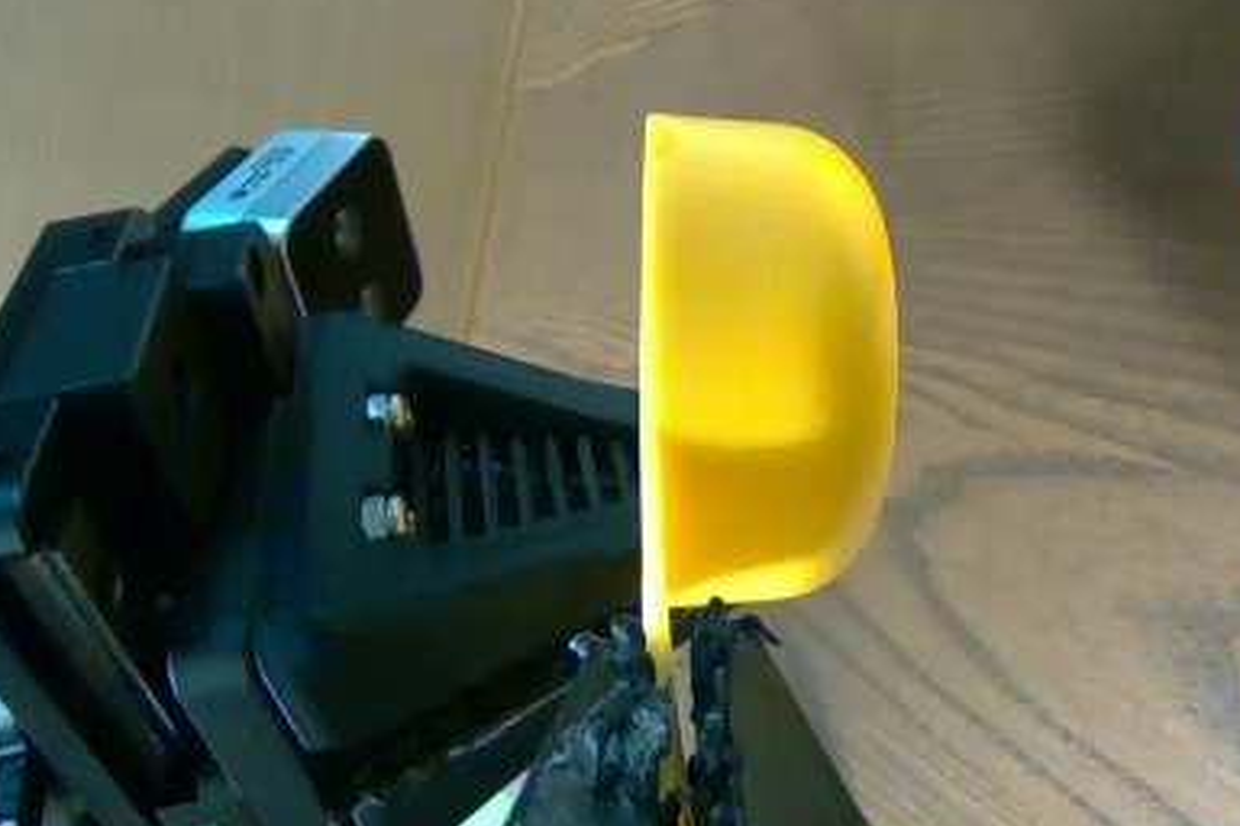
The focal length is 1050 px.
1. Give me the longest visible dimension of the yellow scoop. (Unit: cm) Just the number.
5.4
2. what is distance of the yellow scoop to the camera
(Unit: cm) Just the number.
11.0
